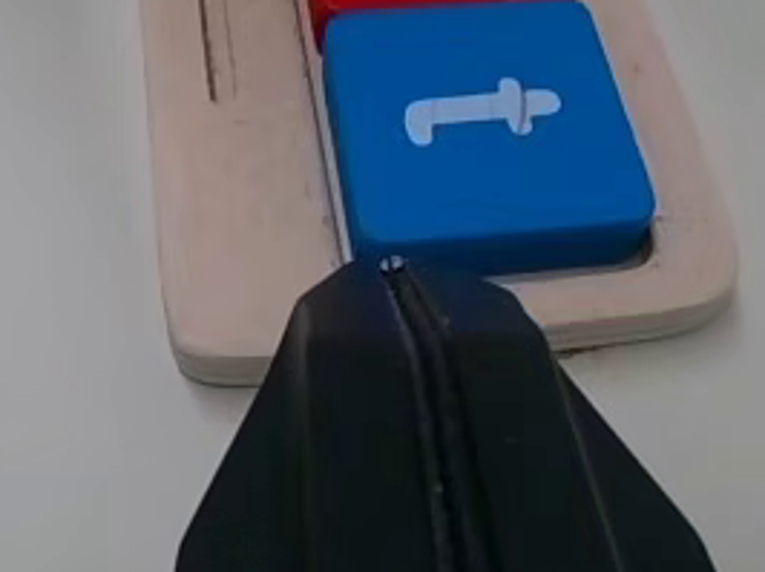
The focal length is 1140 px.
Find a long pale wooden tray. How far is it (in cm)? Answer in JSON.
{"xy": [245, 191], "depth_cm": 13.0}
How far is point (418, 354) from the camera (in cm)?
7.2
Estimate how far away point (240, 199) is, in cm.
12.9
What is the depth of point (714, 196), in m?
0.131
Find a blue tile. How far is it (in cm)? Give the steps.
Pixel: (481, 133)
Endpoints: (338, 149), (630, 128)
Apparent size = √((630 − 338)² + (149 − 128)²) = 293 px
Actual size ≈ 3.3 cm
Distance = focal length × actual size / apparent size = 1140 × 3.3 / 293 = 12.8 cm
